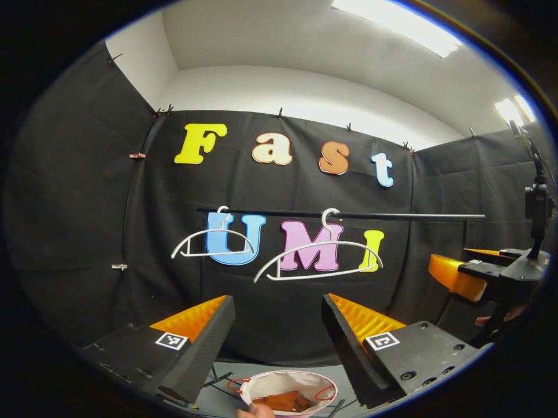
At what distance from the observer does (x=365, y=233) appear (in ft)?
3.28

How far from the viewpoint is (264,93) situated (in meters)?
1.30

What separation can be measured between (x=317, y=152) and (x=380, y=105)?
1219mm

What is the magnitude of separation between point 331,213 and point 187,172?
0.85 metres

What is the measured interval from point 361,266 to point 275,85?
1.78 metres

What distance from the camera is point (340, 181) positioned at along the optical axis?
42.00 inches

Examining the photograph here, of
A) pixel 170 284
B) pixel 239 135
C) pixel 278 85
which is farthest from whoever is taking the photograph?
pixel 278 85

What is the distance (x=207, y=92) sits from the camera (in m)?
1.19

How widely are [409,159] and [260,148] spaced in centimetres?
110.6

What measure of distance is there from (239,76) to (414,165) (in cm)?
173.5

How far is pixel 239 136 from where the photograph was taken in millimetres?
1040

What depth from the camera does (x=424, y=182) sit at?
1.00 m

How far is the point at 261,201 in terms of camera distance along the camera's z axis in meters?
1.01

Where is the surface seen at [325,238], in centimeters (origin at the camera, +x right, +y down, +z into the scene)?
(25.1, 18.4, 97.5)

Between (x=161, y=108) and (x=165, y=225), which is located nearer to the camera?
(x=165, y=225)

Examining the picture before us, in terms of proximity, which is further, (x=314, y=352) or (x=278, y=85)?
(x=278, y=85)

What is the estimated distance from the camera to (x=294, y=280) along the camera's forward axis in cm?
90.9

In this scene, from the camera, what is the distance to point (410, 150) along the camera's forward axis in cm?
113.7

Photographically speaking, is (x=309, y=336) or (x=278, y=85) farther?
(x=278, y=85)

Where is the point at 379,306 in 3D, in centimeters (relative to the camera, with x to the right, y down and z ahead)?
(66.4, 72.6, 92.9)

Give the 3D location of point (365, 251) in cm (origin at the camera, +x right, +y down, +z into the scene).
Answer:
(50.7, 27.7, 97.4)

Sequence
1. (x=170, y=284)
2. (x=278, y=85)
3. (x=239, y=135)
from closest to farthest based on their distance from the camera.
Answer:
(x=170, y=284) < (x=239, y=135) < (x=278, y=85)

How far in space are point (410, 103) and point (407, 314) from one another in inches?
100.92
